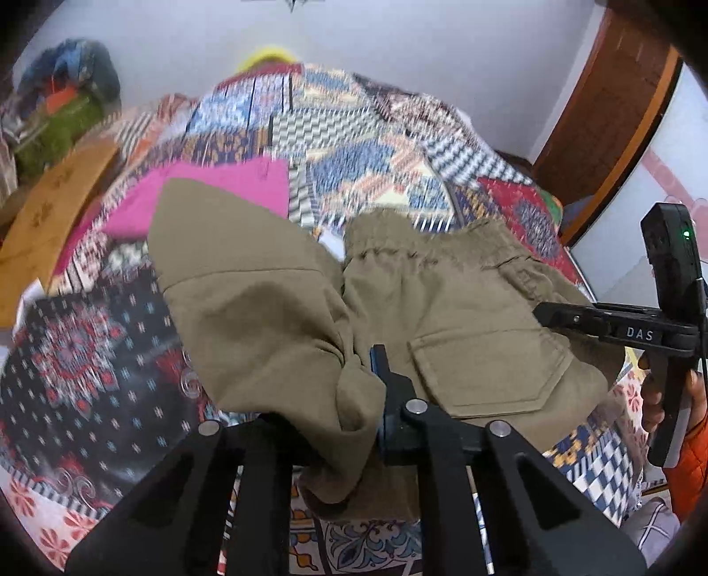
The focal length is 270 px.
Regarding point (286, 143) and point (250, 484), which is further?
point (286, 143)

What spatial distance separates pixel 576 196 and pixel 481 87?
1046 mm

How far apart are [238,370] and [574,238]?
5.189 feet

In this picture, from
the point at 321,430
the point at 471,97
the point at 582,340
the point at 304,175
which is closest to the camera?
the point at 321,430

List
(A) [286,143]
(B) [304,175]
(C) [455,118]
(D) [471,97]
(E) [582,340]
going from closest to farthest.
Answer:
1. (E) [582,340]
2. (B) [304,175]
3. (A) [286,143]
4. (C) [455,118]
5. (D) [471,97]

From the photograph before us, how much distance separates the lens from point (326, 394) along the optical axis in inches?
3.13

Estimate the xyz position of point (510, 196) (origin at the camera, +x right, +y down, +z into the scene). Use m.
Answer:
(0.251, -0.144, 0.371)

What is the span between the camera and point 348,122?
1.499 feet

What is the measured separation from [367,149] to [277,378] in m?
0.335

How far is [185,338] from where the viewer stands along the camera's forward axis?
74 millimetres

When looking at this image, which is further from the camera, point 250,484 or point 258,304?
point 258,304

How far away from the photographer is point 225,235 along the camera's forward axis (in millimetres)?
92

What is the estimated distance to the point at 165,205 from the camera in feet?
0.278

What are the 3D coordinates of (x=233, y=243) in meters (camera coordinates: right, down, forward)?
(-0.045, -0.016, 0.092)

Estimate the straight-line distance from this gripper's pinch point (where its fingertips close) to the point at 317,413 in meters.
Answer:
0.060

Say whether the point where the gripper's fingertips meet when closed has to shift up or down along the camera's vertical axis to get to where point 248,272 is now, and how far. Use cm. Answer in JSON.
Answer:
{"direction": "up", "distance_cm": 3.9}

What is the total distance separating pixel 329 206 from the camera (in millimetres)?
283

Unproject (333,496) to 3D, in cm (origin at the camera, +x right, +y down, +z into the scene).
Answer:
(-0.7, 7.0, 7.0)

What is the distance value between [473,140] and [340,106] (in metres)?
0.290

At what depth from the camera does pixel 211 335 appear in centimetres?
7.6

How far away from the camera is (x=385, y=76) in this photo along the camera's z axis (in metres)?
1.173

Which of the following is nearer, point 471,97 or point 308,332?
point 308,332

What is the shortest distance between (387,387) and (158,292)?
0.198 meters

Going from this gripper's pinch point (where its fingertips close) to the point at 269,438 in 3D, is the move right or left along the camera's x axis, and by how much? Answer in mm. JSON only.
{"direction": "left", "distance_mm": 24}

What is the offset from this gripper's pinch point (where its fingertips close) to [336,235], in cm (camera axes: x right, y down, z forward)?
(-1.8, -8.1, 12.3)

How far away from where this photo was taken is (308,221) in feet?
0.950

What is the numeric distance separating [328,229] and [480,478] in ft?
0.780
